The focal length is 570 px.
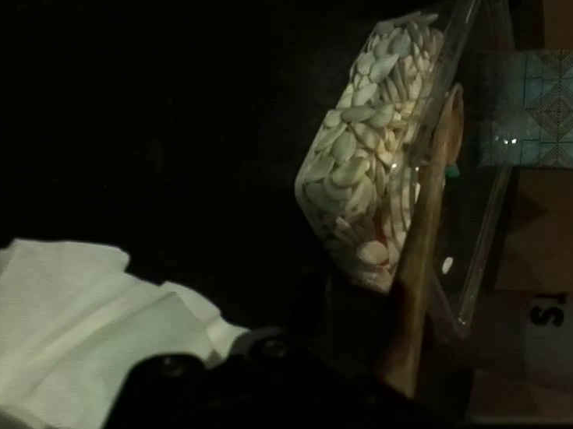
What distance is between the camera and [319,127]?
11.56 inches

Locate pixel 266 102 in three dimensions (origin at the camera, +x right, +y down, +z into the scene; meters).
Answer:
(-0.008, -0.049, 0.258)

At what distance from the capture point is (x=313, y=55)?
0.286 meters

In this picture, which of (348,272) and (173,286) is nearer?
(173,286)

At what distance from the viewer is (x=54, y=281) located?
0.546ft

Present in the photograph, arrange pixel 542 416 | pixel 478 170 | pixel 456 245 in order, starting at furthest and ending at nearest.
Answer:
pixel 542 416
pixel 478 170
pixel 456 245

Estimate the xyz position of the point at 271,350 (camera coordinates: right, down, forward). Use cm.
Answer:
(-0.3, 2.7, 11.4)

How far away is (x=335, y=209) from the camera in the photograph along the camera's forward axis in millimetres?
268

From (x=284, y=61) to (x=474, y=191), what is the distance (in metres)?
0.161

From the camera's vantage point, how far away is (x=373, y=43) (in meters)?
0.321

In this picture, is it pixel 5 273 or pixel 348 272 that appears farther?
pixel 348 272

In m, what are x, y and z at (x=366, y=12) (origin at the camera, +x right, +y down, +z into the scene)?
(0.046, -0.116, 0.328)

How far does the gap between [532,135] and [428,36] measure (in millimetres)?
220

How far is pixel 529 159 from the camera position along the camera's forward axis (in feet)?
1.598

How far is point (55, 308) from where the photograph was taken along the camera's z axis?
16.5 cm

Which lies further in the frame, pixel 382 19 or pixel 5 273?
pixel 382 19

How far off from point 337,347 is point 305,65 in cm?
15.6

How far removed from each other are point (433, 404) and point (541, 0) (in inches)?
22.72

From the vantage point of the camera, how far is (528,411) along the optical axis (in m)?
0.518

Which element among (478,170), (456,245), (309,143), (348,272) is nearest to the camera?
(309,143)

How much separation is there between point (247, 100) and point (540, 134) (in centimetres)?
33.2

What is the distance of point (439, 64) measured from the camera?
25.6 cm
